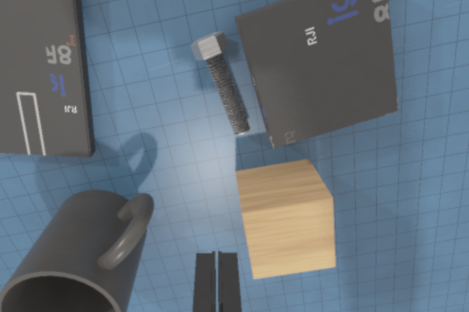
What's the lateral misalignment of the book relative to the jaws?
(a) left: 11.6 centimeters
(b) right: 11.6 centimeters
-> (a)
What's the approach-axis offset to the bolt located at column 222, row 78 from the fingertips?
(a) 9.8 centimeters
(b) 38.5 centimeters
(c) 19.4 centimeters
-> (a)
Is the cube located at column 286, row 219 rightward of where the gripper currently is?
(a) No
(b) Yes
-> (b)
How far sideways must you move the gripper to be aligned with the bolt located at column 222, row 78?
-> Right: 0.4 centimeters.
Figure out if the end effector must move up or down in its own image frame to point at the bolt located at column 222, row 78.
(a) up
(b) down
-> (a)
which way to nudge the arm for the box located at column 322, row 58, left or right
(a) right
(b) left
-> (a)
To get my fingers lined up with the point at column 306, row 25, which way and how far do I move sideways?
(a) right: 4.8 centimeters
(b) left: 4.8 centimeters
-> (a)
